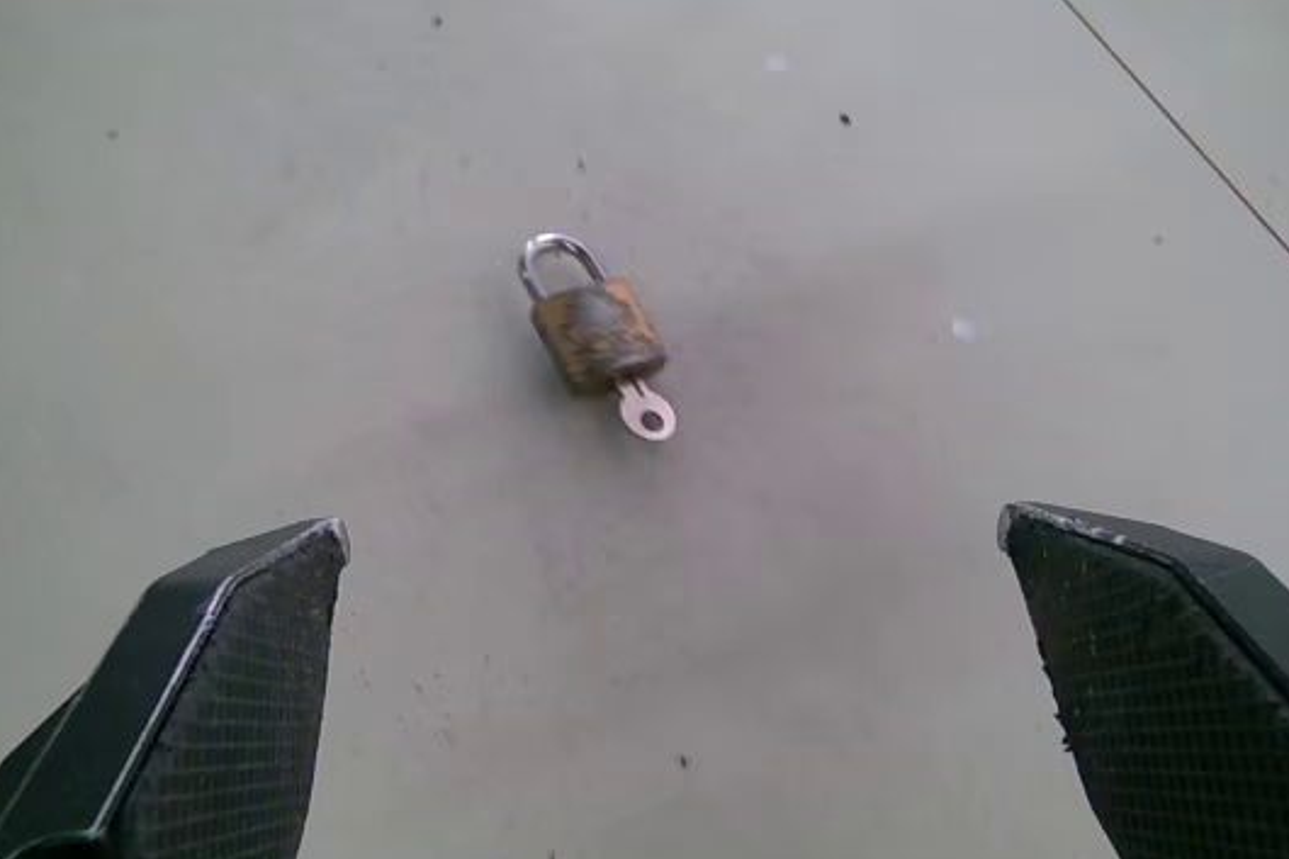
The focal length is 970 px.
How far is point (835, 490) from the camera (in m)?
0.216
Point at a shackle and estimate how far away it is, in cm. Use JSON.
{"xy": [550, 259], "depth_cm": 24.0}
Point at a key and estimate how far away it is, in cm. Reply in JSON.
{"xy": [650, 410], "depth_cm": 21.8}
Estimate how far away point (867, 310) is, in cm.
24.0
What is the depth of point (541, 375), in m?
0.224
